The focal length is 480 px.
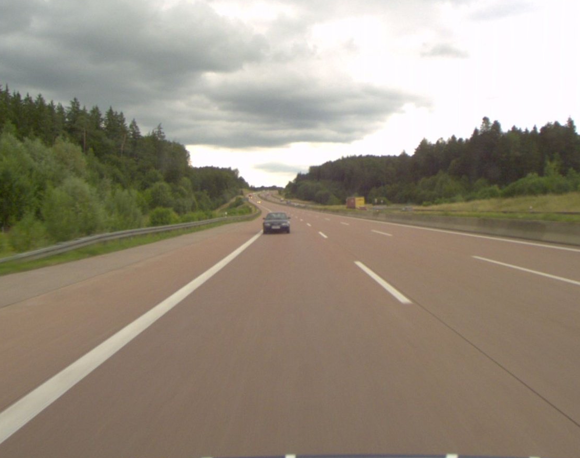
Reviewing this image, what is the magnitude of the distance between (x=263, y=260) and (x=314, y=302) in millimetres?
7226

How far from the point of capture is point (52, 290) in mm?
10862

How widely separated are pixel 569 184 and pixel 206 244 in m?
60.8

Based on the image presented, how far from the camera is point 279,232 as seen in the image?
33.0 metres

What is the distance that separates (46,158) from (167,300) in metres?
59.8

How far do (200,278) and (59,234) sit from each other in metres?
16.1

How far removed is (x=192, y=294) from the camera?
31.9 ft

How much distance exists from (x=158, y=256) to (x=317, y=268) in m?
7.62

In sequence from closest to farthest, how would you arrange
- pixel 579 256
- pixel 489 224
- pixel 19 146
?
pixel 579 256 → pixel 489 224 → pixel 19 146

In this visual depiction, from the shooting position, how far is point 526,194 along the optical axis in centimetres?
7708

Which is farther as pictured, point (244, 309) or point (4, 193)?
point (4, 193)

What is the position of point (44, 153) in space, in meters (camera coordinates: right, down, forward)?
(-31.68, -9.76, 61.40)

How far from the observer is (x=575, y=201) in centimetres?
5754

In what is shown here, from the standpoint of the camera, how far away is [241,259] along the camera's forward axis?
53.2ft

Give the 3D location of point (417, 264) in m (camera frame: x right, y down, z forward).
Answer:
(3.63, 0.99, 13.69)

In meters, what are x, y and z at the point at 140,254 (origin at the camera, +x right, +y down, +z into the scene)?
(-6.03, 1.00, 19.38)

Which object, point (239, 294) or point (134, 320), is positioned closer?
point (134, 320)

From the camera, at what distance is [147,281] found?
11.6 m

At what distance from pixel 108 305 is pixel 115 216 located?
21448 mm

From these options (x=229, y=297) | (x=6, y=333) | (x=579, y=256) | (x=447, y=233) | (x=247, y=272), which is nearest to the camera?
(x=6, y=333)

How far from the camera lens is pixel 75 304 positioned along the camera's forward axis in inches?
354

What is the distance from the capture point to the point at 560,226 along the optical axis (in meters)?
18.0

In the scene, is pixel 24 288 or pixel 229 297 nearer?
pixel 229 297
